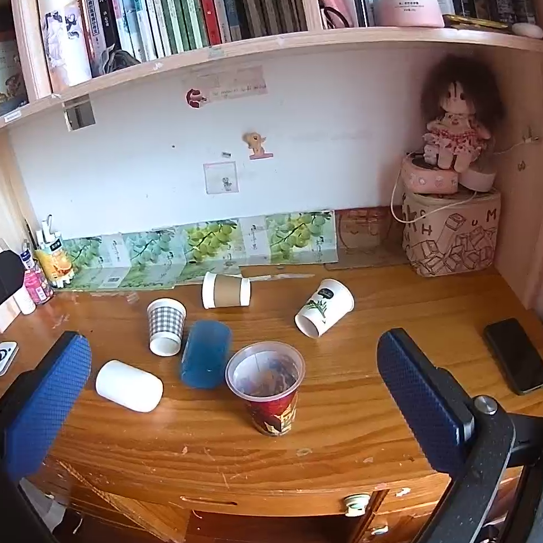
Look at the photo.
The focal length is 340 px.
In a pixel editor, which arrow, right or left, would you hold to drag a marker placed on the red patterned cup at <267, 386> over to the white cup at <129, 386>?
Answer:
left
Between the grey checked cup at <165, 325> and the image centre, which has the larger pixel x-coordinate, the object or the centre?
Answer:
the centre
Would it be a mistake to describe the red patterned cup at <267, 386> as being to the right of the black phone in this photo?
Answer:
yes
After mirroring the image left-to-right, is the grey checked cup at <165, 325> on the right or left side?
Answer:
right
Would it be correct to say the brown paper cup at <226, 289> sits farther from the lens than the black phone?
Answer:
yes
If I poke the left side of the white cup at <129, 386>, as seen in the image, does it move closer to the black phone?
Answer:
yes
